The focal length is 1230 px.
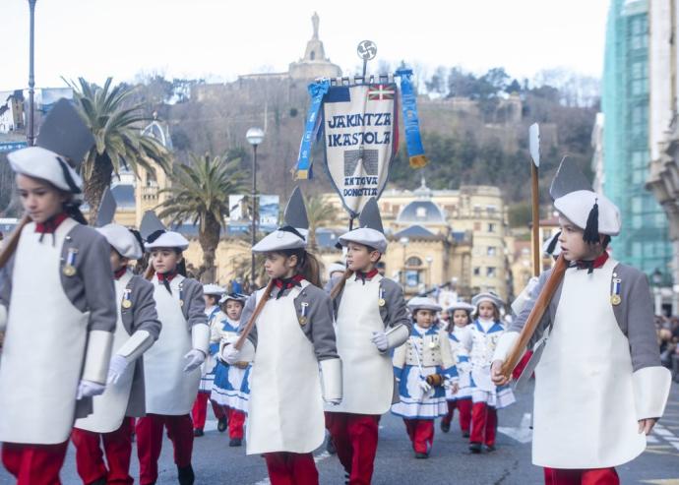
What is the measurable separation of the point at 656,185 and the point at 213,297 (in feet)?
112

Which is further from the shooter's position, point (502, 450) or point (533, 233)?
point (502, 450)

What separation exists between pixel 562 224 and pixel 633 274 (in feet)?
1.57

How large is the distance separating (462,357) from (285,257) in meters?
8.07

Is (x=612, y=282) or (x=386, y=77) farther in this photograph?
(x=386, y=77)

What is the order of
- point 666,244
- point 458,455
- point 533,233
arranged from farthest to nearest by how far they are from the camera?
point 666,244 > point 458,455 > point 533,233

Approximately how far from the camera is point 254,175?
3516 cm

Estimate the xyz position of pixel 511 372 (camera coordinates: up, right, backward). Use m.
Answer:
(-0.70, 0.92, -6.62)

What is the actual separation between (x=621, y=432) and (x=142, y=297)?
3.28 meters

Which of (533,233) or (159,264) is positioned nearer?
(533,233)

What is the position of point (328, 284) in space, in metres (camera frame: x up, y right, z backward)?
(-0.37, -0.10, -10.90)

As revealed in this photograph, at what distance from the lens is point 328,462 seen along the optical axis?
483 inches

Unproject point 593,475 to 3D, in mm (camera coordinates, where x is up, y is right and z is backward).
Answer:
(-1237, 1349, -6551)

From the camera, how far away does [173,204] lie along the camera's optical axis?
42.6 meters

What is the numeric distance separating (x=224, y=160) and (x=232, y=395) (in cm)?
3100

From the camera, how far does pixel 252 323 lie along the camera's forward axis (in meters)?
8.16

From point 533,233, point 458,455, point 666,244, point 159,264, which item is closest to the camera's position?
point 533,233

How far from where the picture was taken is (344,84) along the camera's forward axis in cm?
1386

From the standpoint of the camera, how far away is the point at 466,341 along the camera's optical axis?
15594 mm

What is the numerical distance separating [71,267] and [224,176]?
36.9m

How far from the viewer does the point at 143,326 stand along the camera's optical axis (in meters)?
7.84

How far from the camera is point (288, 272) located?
27.1 ft

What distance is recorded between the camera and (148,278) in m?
9.77
